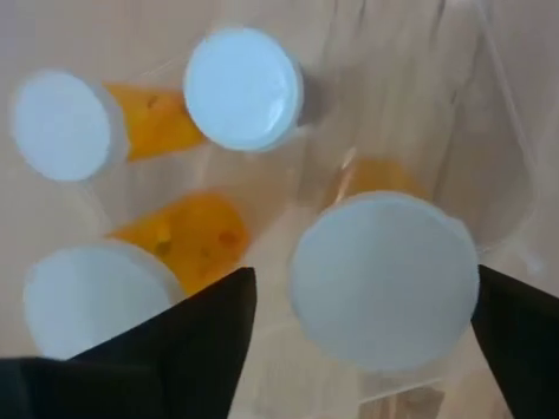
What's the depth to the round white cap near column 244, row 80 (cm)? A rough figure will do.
about 8 centimeters
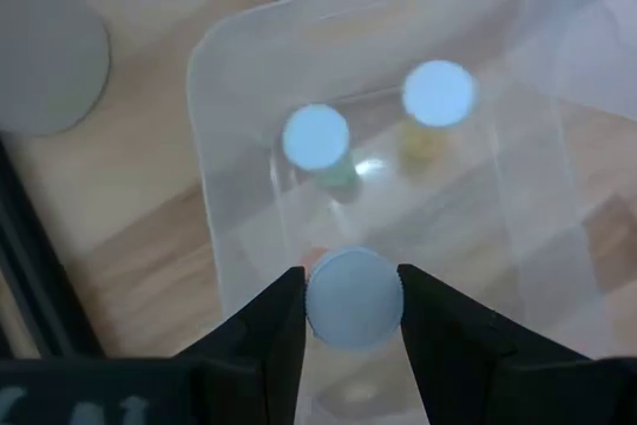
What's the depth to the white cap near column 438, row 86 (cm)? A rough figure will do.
about 14 centimeters
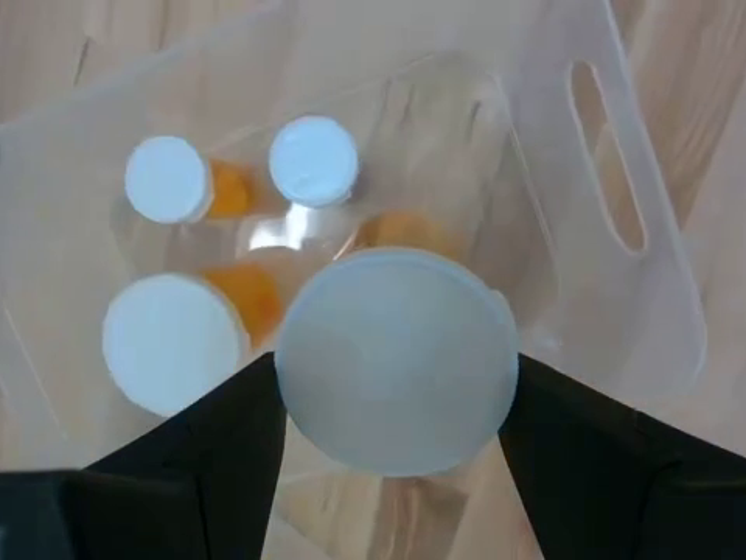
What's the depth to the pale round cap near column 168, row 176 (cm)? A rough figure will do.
about 15 centimeters
